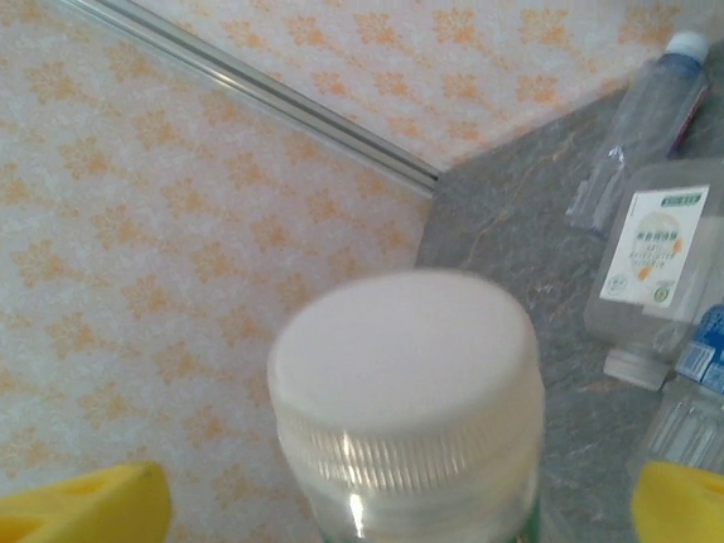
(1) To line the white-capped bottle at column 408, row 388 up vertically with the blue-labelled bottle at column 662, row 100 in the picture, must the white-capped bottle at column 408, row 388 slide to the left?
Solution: No.
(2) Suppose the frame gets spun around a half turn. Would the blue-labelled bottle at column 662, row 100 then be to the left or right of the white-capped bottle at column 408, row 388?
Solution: Left.
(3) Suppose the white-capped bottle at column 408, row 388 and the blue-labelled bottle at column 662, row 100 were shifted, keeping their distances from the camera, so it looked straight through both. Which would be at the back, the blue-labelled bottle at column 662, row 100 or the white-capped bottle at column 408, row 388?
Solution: The blue-labelled bottle.
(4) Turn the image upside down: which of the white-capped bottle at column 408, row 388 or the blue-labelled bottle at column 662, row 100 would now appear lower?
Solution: The blue-labelled bottle.
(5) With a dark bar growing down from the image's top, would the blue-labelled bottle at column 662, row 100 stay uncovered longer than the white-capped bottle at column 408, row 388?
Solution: No.
